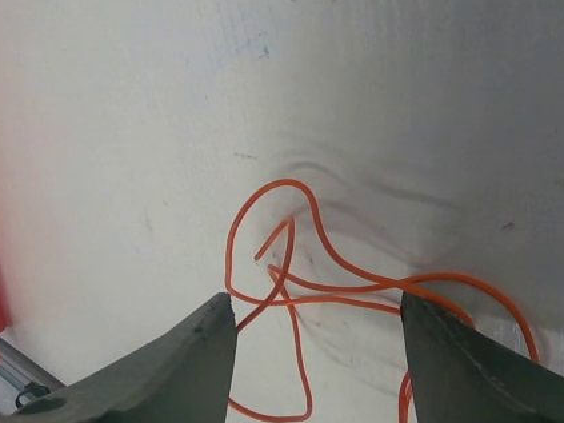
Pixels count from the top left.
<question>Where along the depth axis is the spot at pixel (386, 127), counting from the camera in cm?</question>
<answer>Roughly 12.8 centimetres.</answer>
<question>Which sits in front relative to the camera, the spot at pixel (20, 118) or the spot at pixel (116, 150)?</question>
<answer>Should be the spot at pixel (116, 150).</answer>
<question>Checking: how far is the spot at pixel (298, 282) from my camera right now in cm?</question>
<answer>Somewhere near 18.1 centimetres.</answer>
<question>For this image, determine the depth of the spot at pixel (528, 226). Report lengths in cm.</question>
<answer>The camera is 11.4 centimetres from the spot at pixel (528, 226).</answer>
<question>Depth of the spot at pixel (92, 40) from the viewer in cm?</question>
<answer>The spot at pixel (92, 40) sits about 19.9 centimetres away.</answer>
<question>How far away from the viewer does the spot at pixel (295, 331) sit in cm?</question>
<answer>That's 19.7 centimetres.</answer>
